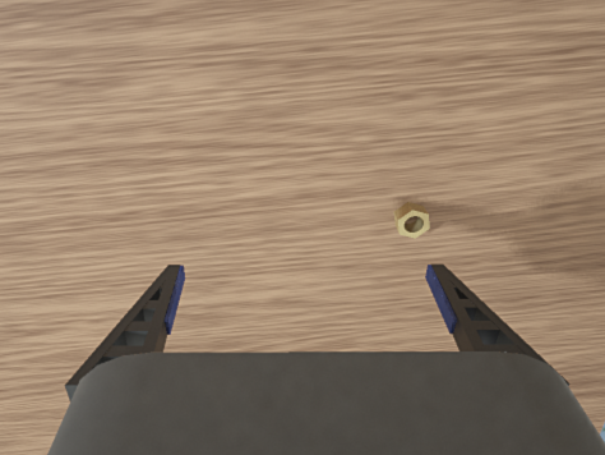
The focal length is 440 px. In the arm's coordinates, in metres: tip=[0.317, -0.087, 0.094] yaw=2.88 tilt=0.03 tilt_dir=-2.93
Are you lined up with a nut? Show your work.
Nut: at (415, 225)
Going straight down, the gripper lands at: (292, 166)
Error right in the picture ≈ 0.066 m
Error up in the picture ≈ -0.035 m
Picture right, in the arm's axes = (cos(yaw), sin(yaw)) = (cos(2.88), sin(2.88)) = (-0.966, 0.259)
Picture up, in the arm's axes = (-sin(yaw), cos(yaw)) = (-0.259, -0.966)
Move = error right * picture right + error up * picture up = 0.066 * (-0.966, 0.259) + (-0.035) * (-0.259, -0.966) = (-0.055, 0.051) m
Target = tip + move = (0.317, -0.087) + (-0.055, 0.051) = (0.262, -0.036) m
Distance to move = sqrt((-0.055)^2 + 0.051^2) = 0.075 m
Lined up (within 0.02 m)? 0.075 >= 0.02, so no
